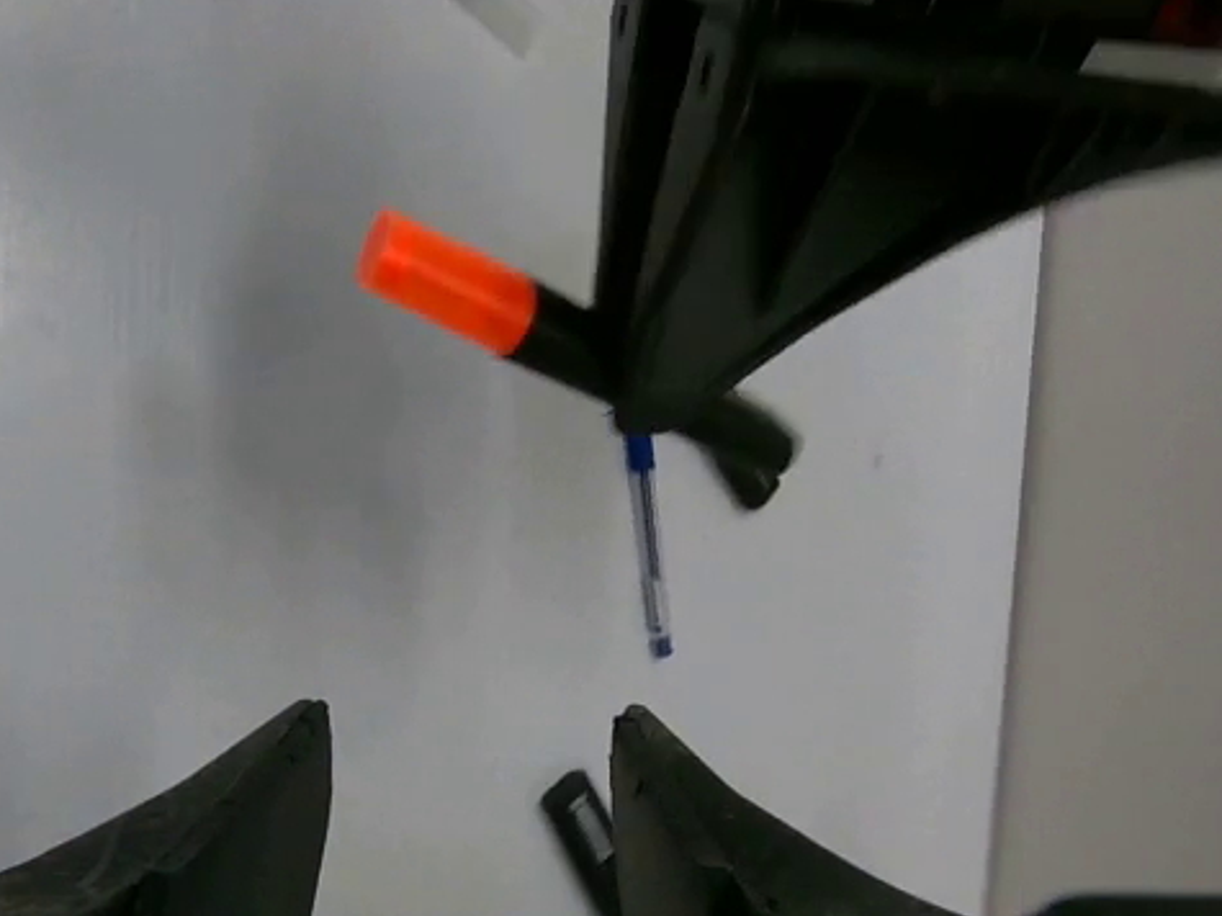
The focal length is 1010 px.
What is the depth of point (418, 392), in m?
0.376
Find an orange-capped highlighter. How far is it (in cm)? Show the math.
Pixel: (412, 266)
Edges: (366, 243), (531, 323)
Size in the image = √((531 - 366)² + (323 - 243)²) = 183 px
Real size ≈ 3.5 cm
Depth = focal length · real size / size in the image = 1010 · 3.5 / 183 = 19.3 cm
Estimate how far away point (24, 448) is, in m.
0.303
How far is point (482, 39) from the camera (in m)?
0.374
